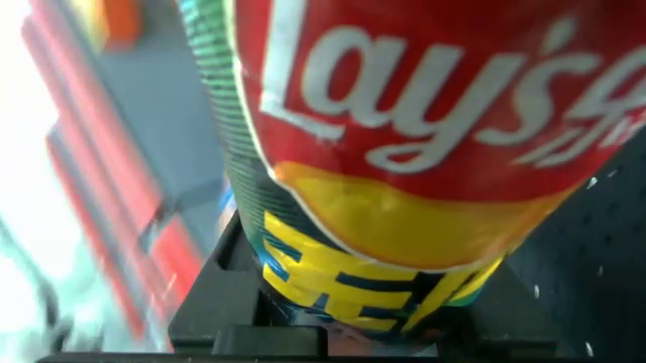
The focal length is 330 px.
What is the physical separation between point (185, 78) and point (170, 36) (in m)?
0.079

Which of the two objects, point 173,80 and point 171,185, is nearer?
point 171,185

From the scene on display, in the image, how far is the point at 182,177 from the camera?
0.322 metres

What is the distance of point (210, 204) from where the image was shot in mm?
317

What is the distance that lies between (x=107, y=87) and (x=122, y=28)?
2.92 inches

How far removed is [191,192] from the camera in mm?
317

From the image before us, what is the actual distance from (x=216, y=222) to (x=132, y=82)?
192 millimetres

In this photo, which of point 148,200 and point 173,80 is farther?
point 173,80

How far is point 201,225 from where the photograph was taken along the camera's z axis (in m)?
0.304

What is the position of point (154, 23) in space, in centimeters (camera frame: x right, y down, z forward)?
(-21.2, -20.3, 42.5)

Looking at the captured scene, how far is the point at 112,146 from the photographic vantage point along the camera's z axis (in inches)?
13.24

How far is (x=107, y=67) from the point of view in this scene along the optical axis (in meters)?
0.365

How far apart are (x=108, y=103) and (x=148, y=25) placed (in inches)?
5.41

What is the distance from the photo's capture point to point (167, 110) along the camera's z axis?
361 millimetres

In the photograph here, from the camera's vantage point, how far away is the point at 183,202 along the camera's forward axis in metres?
0.309

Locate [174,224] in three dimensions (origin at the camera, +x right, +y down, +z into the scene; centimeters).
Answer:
(-13.2, 4.0, 30.0)

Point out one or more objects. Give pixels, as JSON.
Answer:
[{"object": "can", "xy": [405, 151]}]
